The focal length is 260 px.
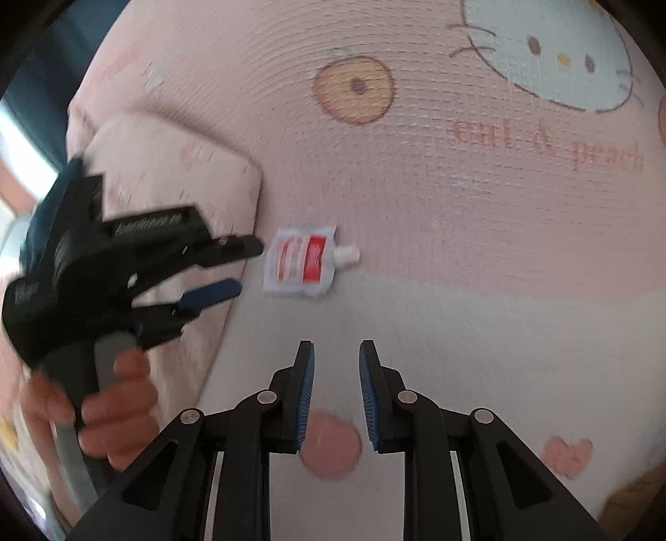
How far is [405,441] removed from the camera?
0.238 ft

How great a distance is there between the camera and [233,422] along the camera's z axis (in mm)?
65

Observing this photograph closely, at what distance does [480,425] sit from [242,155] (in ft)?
1.13

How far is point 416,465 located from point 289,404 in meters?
0.05

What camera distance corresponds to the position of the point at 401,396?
0.284 feet

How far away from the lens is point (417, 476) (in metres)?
0.05

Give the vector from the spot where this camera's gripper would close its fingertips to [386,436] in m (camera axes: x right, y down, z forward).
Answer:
(0.017, 0.015, -0.056)

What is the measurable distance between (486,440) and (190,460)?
90 mm

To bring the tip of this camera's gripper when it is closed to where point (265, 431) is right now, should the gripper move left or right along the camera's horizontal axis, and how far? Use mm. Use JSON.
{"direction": "left", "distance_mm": 22}

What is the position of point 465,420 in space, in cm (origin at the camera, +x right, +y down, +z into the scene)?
(4.9, 5.2, 7.6)

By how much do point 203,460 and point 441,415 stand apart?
8.1cm

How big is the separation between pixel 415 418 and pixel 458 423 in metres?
0.02

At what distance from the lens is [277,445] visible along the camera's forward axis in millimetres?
67

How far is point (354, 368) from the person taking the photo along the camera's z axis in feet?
0.69

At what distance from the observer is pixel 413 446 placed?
64mm

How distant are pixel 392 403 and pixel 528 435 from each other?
0.14m

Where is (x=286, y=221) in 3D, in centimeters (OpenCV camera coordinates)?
(-5.6, -7.3, 30.0)

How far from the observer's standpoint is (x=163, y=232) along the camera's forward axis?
0.406 ft

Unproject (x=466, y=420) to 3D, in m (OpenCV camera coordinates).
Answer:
(0.050, 0.052, 0.076)

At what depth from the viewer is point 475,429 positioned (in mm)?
66

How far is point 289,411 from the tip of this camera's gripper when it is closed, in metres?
0.06
